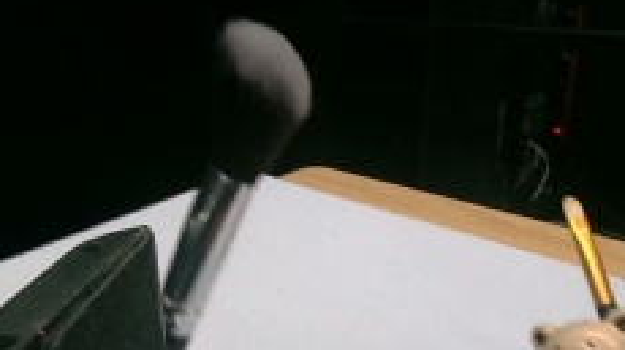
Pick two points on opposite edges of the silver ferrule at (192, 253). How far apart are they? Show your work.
True size ≈ 1.2 cm
Edge pixels: (177, 246), (219, 265)
Size in the image = √((219 - 177)² + (265 - 246)²) = 46 px
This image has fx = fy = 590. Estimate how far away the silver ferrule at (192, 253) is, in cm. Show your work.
Distance = focal length · true size / size in the image = 590 · 1.2 / 46 = 15.4 cm
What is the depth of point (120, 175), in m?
1.267
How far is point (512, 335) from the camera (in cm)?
35.6
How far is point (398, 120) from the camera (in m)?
1.493
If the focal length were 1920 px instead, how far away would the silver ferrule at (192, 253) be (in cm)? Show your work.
Distance = focal length · true size / size in the image = 1920 · 1.2 / 46 = 50.1 cm
